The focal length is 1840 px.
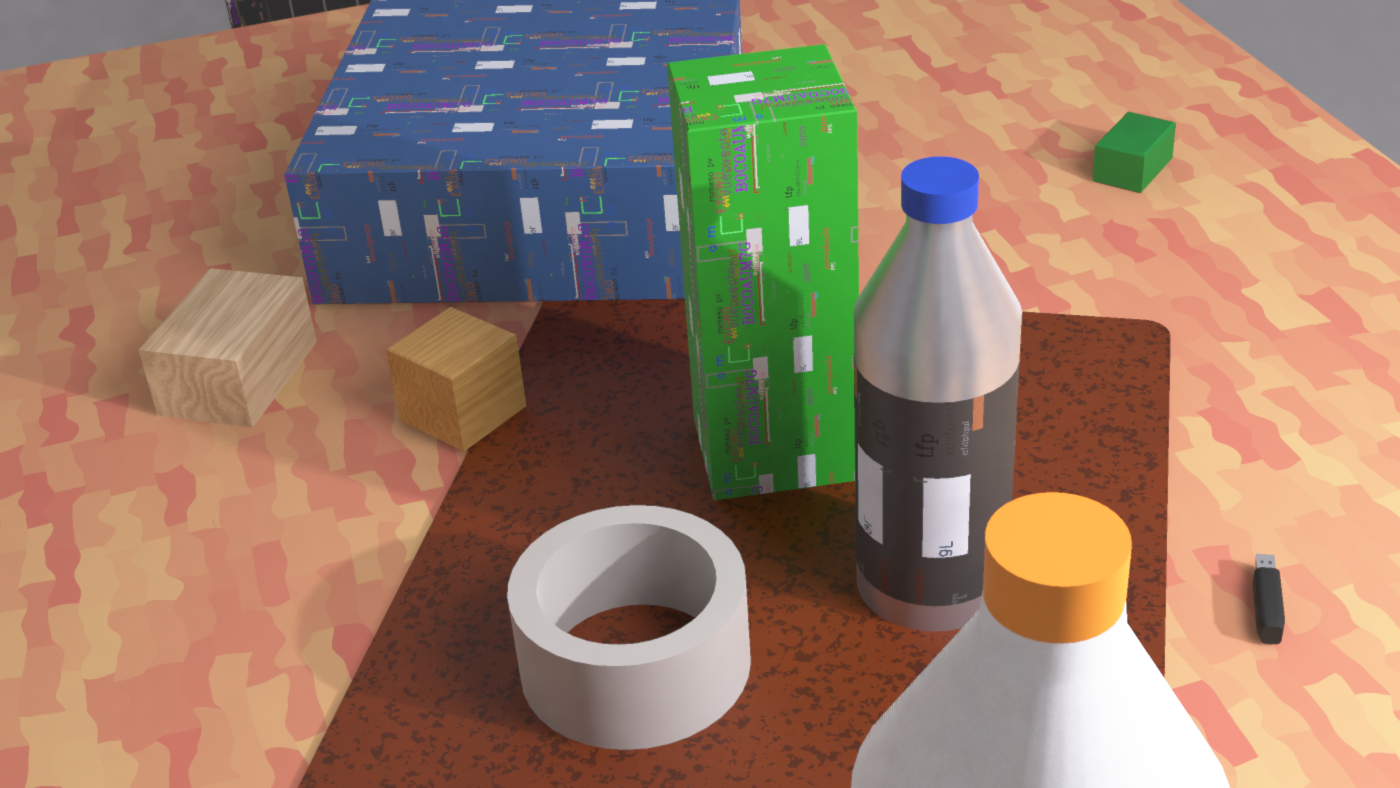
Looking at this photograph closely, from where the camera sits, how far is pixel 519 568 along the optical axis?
0.79 m

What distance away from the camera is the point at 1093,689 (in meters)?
0.39

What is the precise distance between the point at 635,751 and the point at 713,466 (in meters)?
0.17

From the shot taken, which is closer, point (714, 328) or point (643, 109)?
point (714, 328)

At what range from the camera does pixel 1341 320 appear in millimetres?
985

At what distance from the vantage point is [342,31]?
1.36m

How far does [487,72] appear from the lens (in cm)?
109.0

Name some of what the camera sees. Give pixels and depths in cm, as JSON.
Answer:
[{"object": "block", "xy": [229, 347], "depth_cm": 95.1}, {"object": "plug", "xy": [1268, 600], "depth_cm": 79.6}]

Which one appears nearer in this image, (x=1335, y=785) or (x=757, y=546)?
(x=1335, y=785)

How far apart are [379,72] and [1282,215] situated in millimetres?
539

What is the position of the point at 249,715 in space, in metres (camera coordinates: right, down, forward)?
(-0.194, 0.139, 0.795)

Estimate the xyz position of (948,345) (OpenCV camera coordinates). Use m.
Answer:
(0.097, -0.019, 0.722)

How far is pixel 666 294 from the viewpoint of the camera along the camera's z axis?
3.393 ft

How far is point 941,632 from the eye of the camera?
0.81 metres

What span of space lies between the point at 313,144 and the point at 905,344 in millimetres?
441

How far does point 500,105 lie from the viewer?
105.4 cm

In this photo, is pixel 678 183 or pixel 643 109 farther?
pixel 643 109

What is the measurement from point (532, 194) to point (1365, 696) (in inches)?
19.52
